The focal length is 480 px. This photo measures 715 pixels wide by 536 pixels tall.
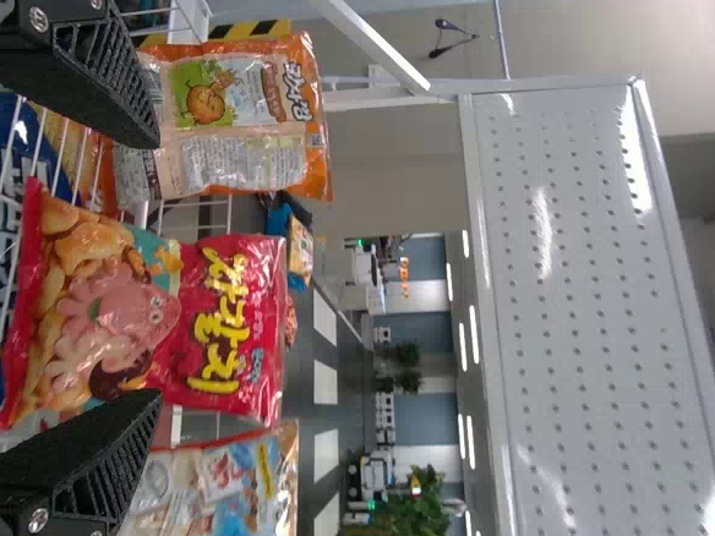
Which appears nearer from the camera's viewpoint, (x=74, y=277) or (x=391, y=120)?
(x=74, y=277)

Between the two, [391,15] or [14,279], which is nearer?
[14,279]

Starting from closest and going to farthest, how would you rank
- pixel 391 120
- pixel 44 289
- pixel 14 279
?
pixel 44 289 → pixel 14 279 → pixel 391 120

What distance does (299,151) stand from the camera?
48.0 centimetres

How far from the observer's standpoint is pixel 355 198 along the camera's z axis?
78.96 inches

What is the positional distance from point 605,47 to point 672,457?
1793 millimetres

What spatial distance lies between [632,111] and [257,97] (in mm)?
374

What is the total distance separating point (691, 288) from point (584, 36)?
1.70 m

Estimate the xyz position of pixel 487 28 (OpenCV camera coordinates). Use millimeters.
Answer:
(488, -899, 1798)

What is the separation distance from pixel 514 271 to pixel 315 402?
17.858 feet

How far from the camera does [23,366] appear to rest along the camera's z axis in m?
0.31

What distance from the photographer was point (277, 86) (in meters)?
0.46

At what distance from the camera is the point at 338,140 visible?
176.0 centimetres

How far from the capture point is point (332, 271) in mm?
6529

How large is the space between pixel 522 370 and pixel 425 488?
7109mm

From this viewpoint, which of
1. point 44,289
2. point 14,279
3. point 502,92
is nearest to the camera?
point 44,289

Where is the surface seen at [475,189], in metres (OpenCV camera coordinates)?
(0.116, -0.078, 0.476)

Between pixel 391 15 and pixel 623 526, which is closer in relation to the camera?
pixel 623 526

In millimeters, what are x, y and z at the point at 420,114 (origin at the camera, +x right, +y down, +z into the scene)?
(224, -548, 1714)

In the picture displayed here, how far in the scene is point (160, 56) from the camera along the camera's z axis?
43.5 centimetres

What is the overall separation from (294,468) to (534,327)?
0.792 feet

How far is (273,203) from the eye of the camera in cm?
162.7

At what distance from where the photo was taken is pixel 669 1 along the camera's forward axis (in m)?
1.77
